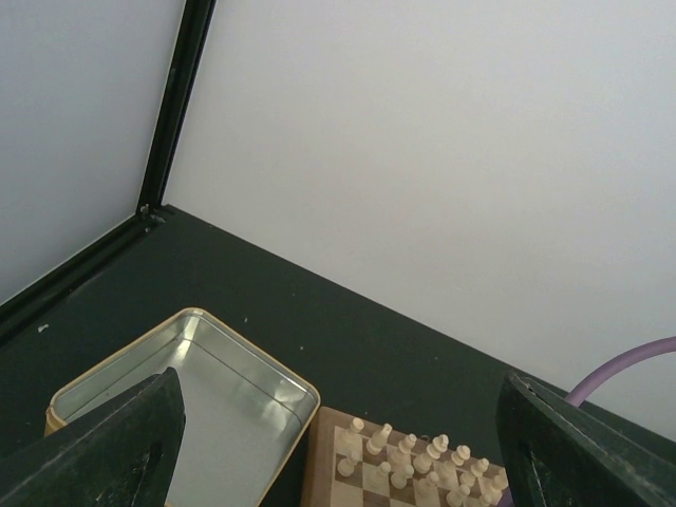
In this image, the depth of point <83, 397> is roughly fourteen inches.
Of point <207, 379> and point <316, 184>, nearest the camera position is point <207, 379>.
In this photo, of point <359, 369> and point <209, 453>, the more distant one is point <359, 369>.
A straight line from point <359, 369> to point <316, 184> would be twelve inches long.
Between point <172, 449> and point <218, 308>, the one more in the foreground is point <172, 449>.
